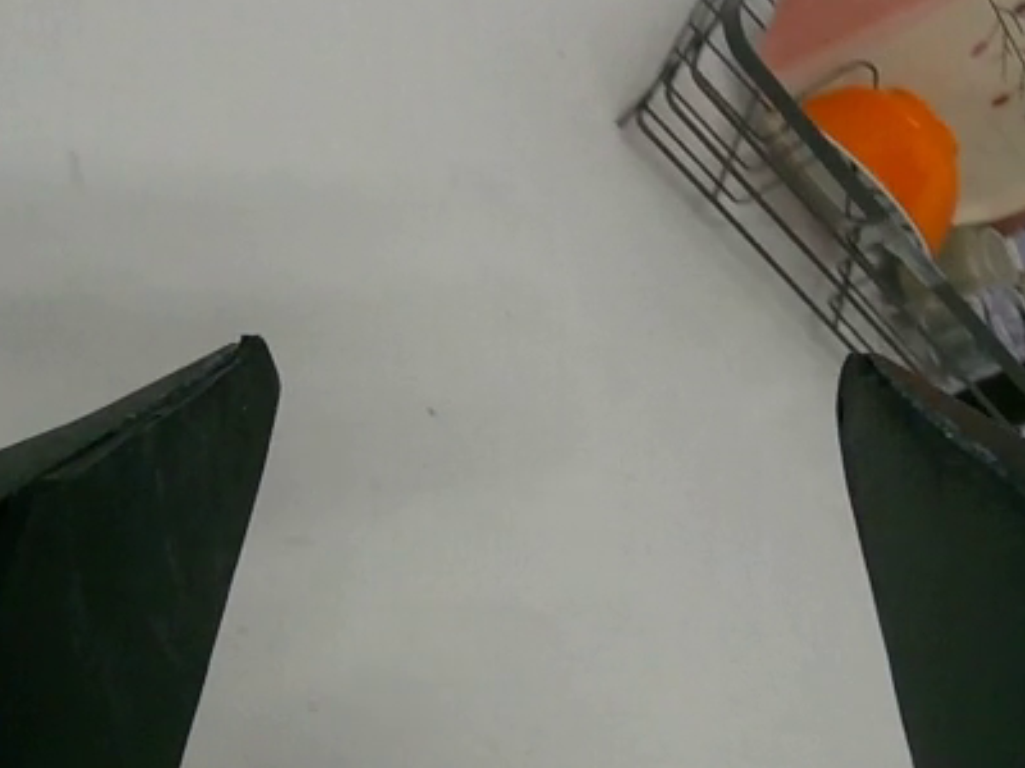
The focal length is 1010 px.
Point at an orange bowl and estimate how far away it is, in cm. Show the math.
Location: (885, 129)
Opposite edges: (846, 87), (954, 204)
Apparent size = sqrt((954 - 846)^2 + (204 - 87)^2) = 159 px
Physical size ≈ 8.5 cm
Depth = focal length * physical size / apparent size = 1010 * 8.5 / 159 = 54.0 cm
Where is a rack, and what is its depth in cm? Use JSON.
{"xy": [713, 108], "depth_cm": 61.4}
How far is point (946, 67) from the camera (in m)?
0.579
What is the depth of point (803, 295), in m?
0.588
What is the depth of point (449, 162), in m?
0.464
